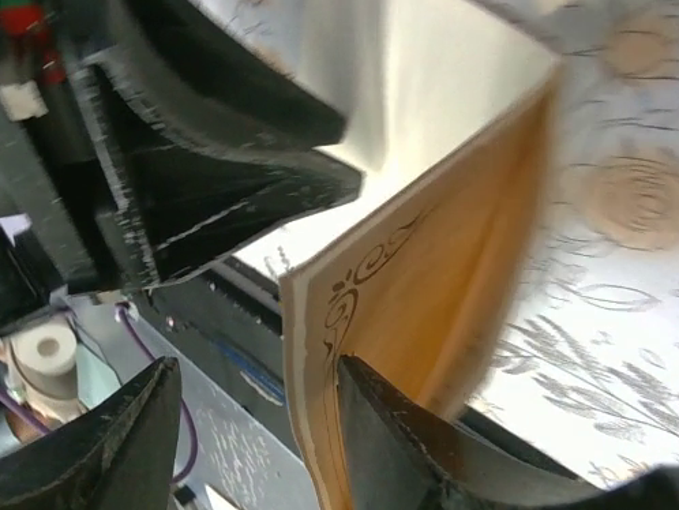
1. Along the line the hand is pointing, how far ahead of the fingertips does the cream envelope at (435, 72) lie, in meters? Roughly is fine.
0.08 m.
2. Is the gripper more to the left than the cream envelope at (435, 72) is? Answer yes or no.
Yes.
